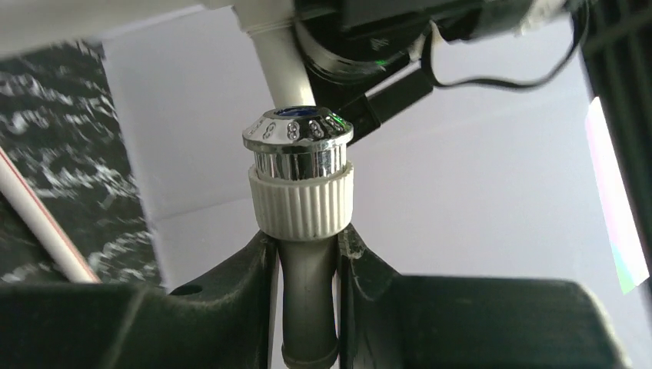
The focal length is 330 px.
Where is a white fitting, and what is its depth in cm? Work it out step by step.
Position in the image: (302, 207)
Edge pixels: (254, 205), (352, 200)
Size in the image = √((352 - 254)² + (205 - 200)²) = 98 px
Real size ≈ 3.3 cm
Depth = focal length · real size / size in the image = 330 · 3.3 / 98 = 11.1 cm
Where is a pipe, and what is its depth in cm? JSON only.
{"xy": [17, 191], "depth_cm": 39.2}
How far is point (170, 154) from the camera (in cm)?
69.6
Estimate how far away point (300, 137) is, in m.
0.101
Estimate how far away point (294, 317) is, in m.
0.120
